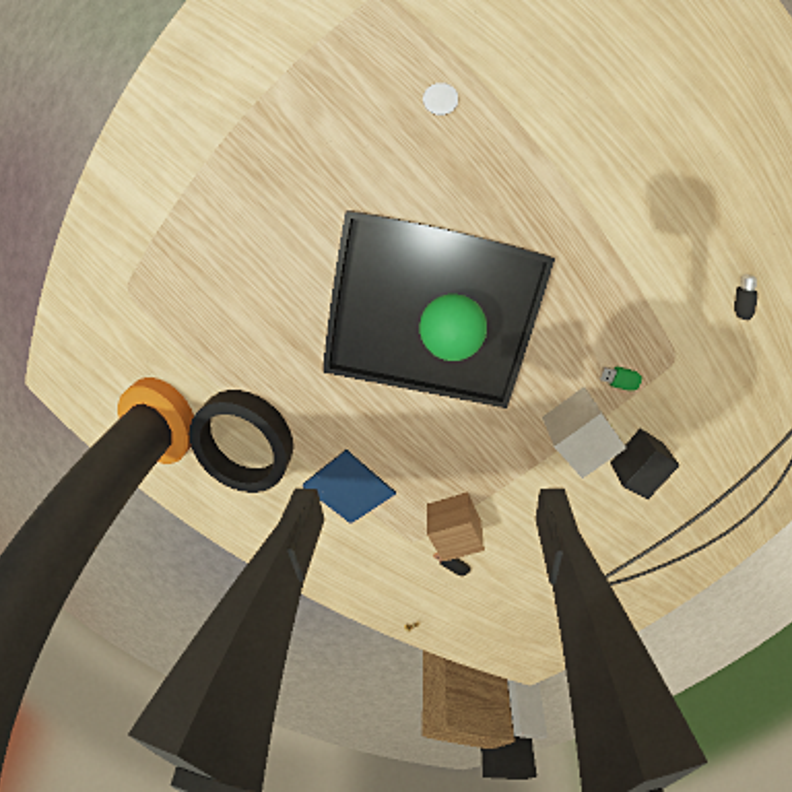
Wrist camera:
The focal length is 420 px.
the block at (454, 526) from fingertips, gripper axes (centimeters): right by 1; down by 17; forward by 16
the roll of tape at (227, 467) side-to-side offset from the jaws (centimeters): left by 21
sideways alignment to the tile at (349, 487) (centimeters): left by 9
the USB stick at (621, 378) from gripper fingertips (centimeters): 25
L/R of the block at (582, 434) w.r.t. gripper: right
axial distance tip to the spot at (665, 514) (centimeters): 22
